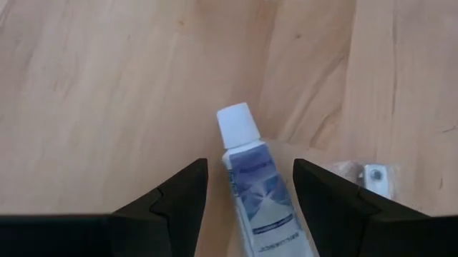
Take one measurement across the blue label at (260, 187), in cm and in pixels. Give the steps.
Real size ≈ 2.0 cm
Edges: (240, 197), (281, 179)
Size in pixels = √((281 − 240)² + (197 − 179)²) = 45 px
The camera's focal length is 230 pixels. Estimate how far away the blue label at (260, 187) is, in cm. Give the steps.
Depth = focal length × real size / size in pixels = 230 × 2.0 / 45 = 10.2 cm
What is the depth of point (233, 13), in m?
0.13
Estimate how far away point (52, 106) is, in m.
0.11
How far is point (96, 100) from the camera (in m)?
0.12
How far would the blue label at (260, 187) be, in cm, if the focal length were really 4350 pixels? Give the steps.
Depth = focal length × real size / size in pixels = 4350 × 2.0 / 45 = 193.3 cm
